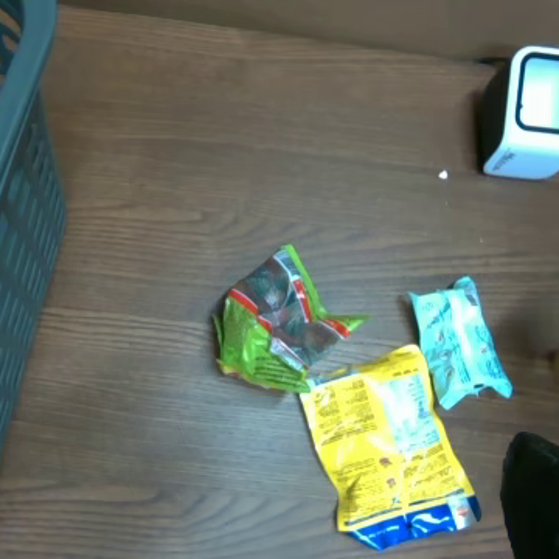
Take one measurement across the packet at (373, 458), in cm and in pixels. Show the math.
Real span ≈ 12.5 cm
Edges: (328, 475), (445, 433)
Span in the image = √((445 − 328)² + (475 − 433)²) = 124 px
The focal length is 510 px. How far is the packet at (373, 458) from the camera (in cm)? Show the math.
Depth = focal length × real span ÷ span in the image = 510 × 12.5 ÷ 124 = 51.4 cm
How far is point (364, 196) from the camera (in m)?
0.577
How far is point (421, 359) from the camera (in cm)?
51.6
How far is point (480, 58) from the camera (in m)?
0.644
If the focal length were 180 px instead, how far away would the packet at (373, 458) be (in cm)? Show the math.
Depth = focal length × real span ÷ span in the image = 180 × 12.5 ÷ 124 = 18.1 cm
